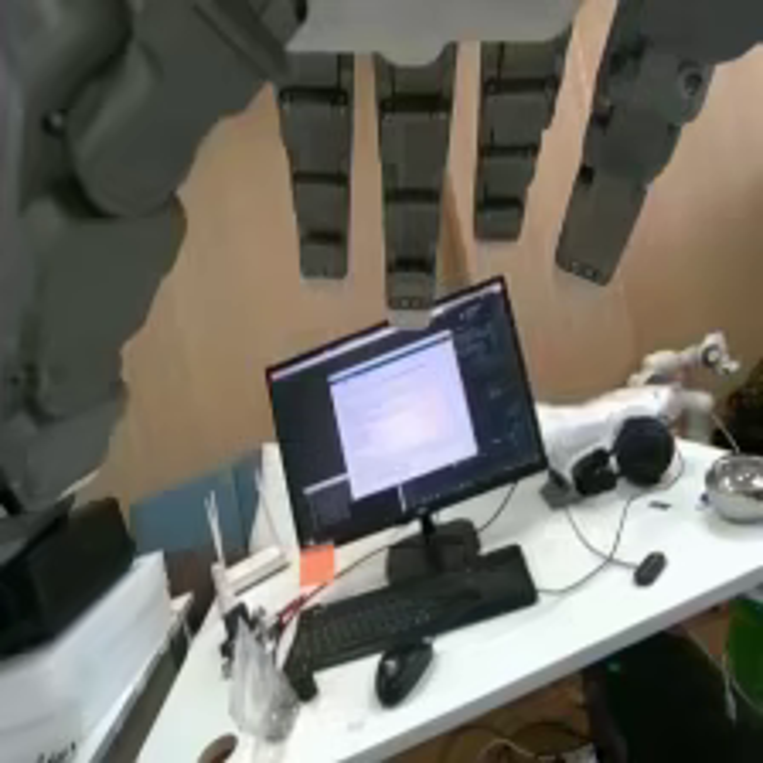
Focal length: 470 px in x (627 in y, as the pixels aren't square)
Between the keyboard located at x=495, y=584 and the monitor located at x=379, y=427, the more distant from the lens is the monitor.
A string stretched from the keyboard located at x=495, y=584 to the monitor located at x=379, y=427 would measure 33.4 cm.
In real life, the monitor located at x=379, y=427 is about 52.5 cm long.
